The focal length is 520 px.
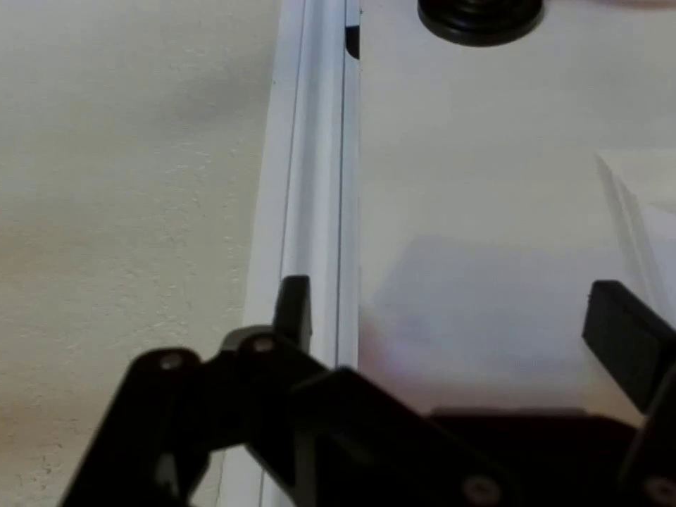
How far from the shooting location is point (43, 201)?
0.383 metres

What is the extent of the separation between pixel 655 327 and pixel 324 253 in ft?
0.653

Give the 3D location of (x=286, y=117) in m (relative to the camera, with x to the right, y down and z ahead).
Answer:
(-0.036, -0.096, 0.367)

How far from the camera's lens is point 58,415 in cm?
29.3

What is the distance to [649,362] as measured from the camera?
4.98 inches

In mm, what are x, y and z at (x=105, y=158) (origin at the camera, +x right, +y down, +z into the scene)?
(-175, -72, 396)

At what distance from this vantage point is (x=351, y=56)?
39.5 centimetres

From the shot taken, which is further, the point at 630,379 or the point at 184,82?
the point at 184,82

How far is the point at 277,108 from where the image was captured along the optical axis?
374mm

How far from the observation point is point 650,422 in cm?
8.4

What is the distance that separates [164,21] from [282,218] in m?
0.272

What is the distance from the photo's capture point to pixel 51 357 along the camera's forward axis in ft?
1.029

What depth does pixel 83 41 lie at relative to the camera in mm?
479

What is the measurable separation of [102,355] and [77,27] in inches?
13.49

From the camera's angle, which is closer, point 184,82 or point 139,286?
point 139,286

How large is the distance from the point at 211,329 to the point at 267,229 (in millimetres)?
68

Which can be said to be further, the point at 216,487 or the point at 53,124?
the point at 53,124

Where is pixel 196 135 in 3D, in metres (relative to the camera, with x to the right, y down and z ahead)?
(-0.106, -0.088, 0.391)

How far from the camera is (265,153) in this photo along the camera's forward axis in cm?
35.1

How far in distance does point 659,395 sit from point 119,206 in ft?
1.154

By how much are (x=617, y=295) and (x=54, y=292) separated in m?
0.326

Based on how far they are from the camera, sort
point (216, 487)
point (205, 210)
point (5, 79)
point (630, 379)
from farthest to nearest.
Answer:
point (5, 79), point (205, 210), point (216, 487), point (630, 379)

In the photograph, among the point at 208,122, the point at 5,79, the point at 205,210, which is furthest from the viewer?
the point at 5,79
